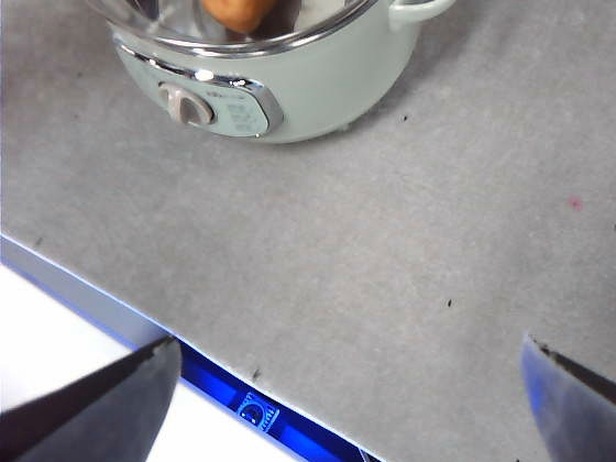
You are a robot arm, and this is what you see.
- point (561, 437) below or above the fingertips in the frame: below
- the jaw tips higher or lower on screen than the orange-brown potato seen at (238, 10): lower
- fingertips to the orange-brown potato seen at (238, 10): 0.316 m
